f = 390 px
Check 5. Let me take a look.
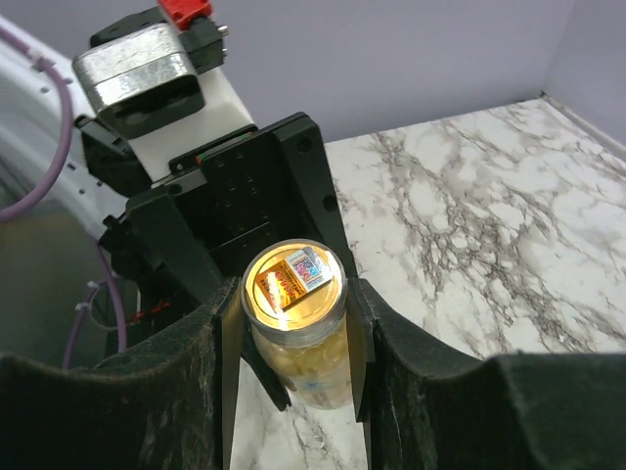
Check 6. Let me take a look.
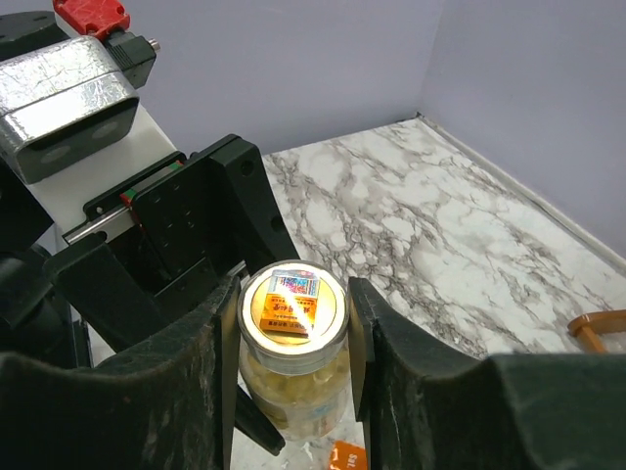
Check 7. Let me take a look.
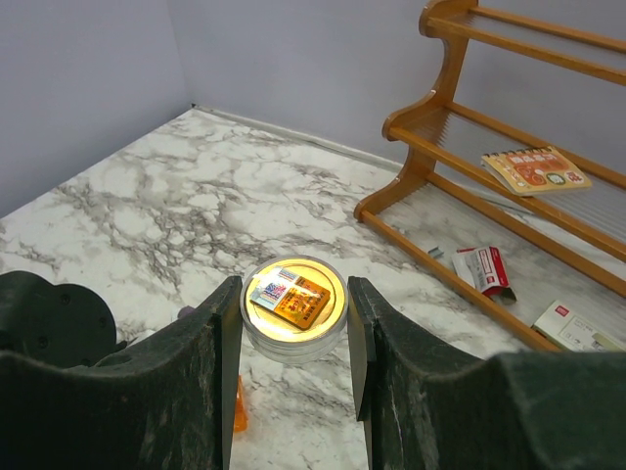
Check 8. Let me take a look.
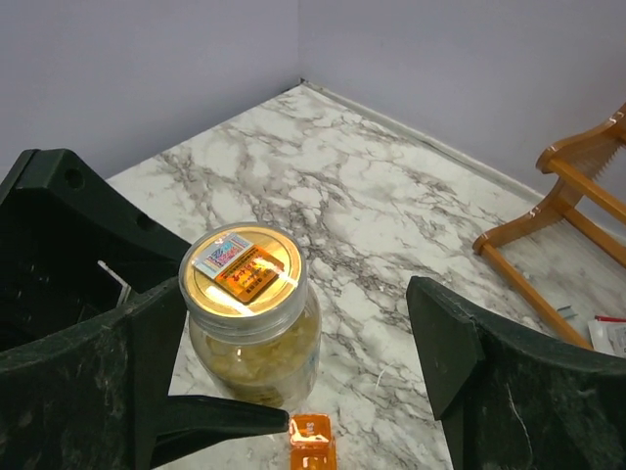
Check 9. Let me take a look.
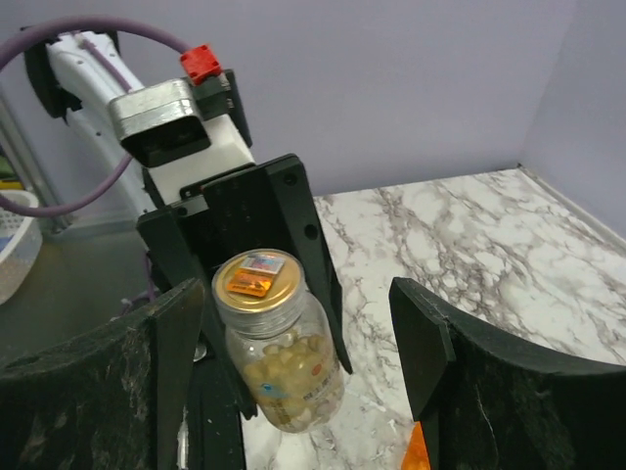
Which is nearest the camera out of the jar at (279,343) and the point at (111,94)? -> the jar at (279,343)
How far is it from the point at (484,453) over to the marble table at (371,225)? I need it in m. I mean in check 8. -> 0.497 m
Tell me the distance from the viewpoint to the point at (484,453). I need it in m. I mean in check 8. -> 0.087 m
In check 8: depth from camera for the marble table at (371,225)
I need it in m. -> 0.577 m
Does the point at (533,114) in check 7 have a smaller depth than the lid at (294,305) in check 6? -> no
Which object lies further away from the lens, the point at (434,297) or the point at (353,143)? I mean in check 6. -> the point at (353,143)
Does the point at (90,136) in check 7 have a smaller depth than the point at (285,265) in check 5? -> no
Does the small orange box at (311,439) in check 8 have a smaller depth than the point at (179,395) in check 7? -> no
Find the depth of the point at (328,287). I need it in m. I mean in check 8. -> 0.504 m
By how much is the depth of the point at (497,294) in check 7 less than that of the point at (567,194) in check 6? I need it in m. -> 0.140 m
